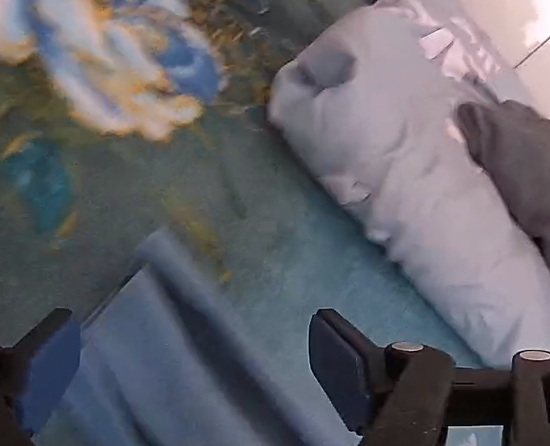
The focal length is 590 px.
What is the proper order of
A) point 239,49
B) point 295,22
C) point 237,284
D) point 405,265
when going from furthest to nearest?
point 295,22, point 239,49, point 405,265, point 237,284

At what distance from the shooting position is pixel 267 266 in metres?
0.314

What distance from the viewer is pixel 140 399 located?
8.02 inches

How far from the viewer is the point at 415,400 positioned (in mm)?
85

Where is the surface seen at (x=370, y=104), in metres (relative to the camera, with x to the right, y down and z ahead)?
(0.058, -0.070, 0.346)

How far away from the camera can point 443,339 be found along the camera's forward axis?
0.403 m

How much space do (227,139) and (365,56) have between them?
0.105m

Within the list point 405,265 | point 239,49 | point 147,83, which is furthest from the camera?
point 239,49

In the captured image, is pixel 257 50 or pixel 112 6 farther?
pixel 257 50

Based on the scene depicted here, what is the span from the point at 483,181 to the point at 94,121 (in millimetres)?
283

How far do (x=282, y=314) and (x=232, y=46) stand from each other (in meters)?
0.226

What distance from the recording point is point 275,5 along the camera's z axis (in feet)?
1.799

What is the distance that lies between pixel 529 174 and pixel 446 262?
0.492 ft

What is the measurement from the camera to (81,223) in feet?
0.791

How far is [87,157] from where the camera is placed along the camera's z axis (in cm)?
26.6

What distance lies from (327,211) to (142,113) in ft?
0.456

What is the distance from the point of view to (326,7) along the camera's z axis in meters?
0.662

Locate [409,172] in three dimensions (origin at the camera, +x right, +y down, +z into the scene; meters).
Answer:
(0.083, -0.030, 0.355)

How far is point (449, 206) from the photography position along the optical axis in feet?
1.209

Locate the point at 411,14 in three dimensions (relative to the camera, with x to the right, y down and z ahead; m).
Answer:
(0.163, -0.237, 0.642)

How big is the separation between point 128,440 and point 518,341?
297mm

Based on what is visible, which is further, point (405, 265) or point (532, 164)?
point (532, 164)

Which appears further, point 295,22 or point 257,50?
point 295,22
